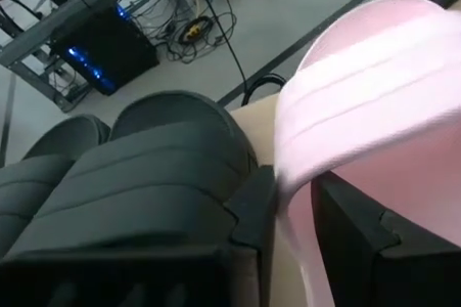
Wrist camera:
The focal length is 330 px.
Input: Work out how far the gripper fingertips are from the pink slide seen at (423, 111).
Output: 45 millimetres
